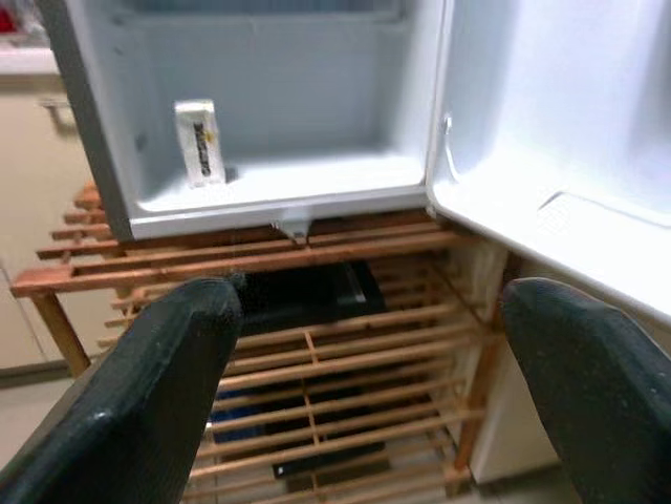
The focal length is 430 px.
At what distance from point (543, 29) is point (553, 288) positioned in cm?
33.2

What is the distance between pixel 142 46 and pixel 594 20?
0.468 meters

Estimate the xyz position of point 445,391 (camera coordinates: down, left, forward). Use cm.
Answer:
(25.9, -20.0, 79.5)

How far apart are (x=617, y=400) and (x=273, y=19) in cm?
57.9

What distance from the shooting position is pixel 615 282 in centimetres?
28.6

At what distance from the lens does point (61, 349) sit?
46.2 centimetres

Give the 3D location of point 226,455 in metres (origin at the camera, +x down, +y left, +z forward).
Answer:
(0.320, 0.176, 0.669)

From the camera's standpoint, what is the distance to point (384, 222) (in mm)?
523

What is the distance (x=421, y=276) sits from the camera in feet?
2.375

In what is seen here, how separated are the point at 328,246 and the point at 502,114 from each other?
0.223 meters

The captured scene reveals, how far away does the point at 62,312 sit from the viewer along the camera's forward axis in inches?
17.66

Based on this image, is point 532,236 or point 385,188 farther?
point 385,188

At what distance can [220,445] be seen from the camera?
0.652 metres

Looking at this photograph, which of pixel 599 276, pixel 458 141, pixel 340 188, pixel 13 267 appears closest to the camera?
pixel 599 276

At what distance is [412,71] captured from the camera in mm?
528

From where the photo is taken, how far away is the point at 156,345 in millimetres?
65

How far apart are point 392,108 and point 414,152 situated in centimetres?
8.8

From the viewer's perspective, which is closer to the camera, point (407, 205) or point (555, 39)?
point (555, 39)

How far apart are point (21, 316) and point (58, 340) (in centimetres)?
59.5

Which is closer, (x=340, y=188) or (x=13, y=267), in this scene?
(x=340, y=188)

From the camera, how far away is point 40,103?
2.451ft

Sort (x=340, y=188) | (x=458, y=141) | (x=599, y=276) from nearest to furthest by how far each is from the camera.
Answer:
(x=599, y=276)
(x=458, y=141)
(x=340, y=188)

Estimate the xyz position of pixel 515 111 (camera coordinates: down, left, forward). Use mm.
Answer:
(-126, -158, 377)
